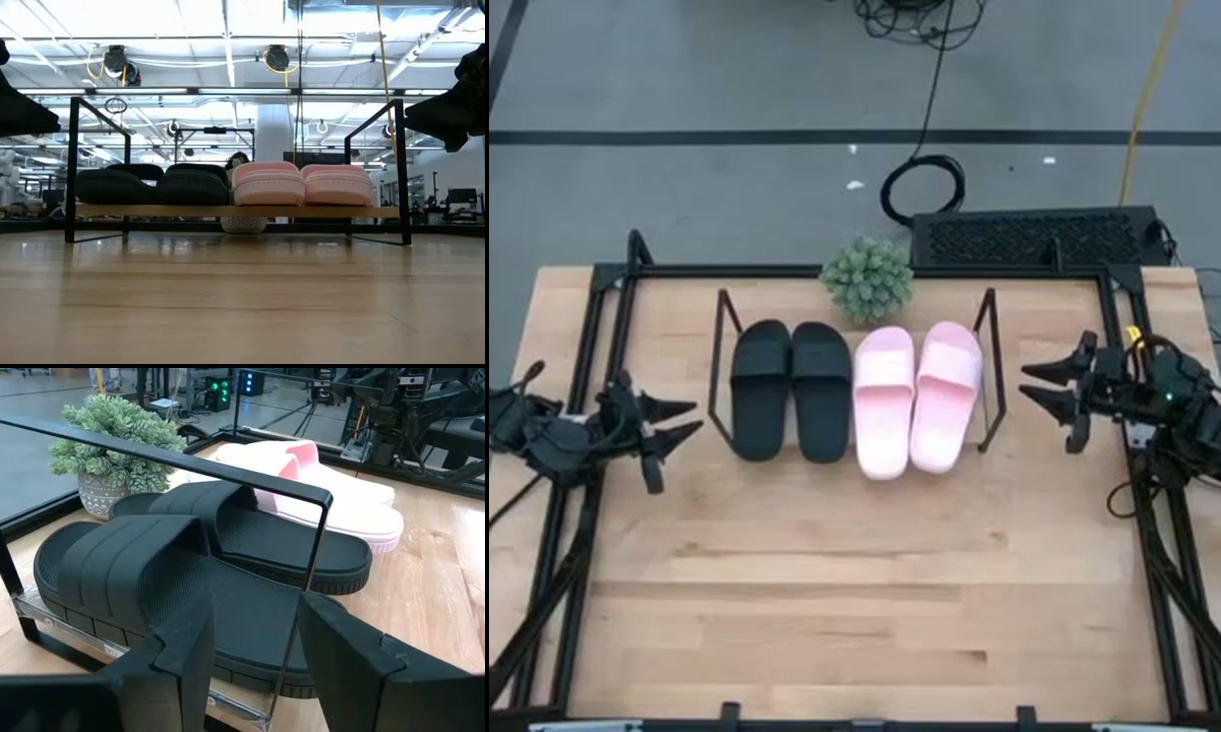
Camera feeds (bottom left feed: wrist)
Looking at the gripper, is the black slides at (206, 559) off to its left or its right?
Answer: left
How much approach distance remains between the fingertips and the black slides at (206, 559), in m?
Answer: 0.14 meters
